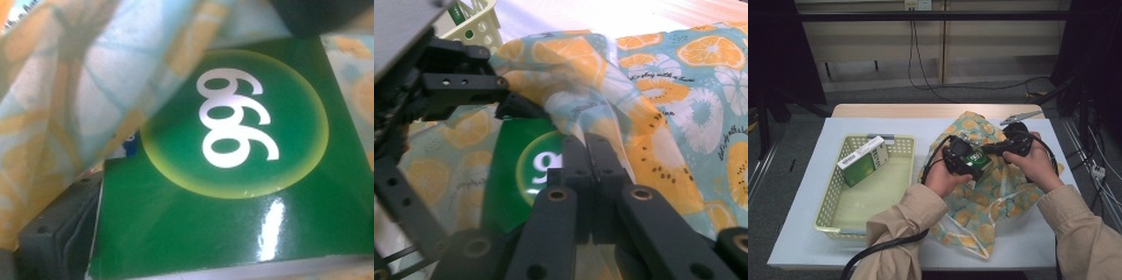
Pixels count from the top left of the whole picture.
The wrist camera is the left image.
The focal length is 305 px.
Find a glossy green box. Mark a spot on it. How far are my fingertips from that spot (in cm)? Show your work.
Where the fingertips would meet: pixel (230, 188), depth ≈ 11.4 cm
Glossy green box: pixel (237, 189), depth ≈ 6.8 cm
Forward = object depth - fingertip depth = 6.8 - 11.4 = -4.6 cm
Right of the fingertips ≈ -0.2 cm
Down from the fingertips ≈ -0.3 cm
Total distance = √(forward² + right² + down²) = √((-4.6)² + (-0.2)² + (-0.3)²) = 4.6 cm
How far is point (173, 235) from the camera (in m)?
0.07
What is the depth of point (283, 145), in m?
0.07
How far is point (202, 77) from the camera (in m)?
0.09
